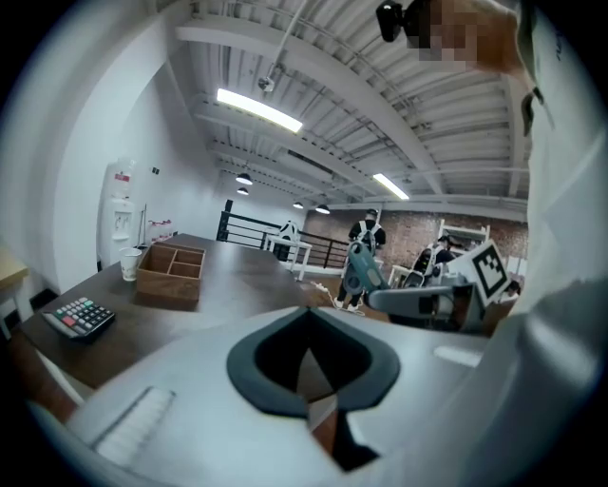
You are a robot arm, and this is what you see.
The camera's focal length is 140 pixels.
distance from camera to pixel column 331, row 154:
324 centimetres
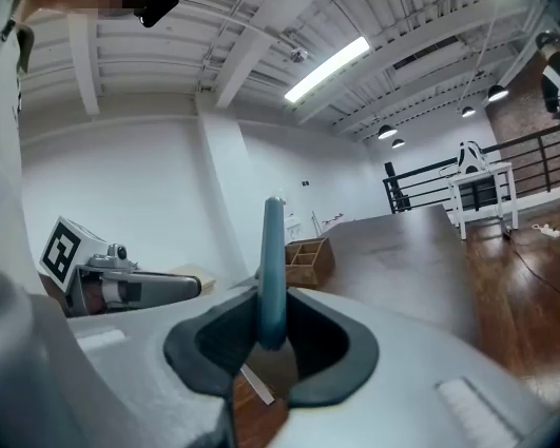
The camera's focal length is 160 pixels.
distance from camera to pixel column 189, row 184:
177 centimetres
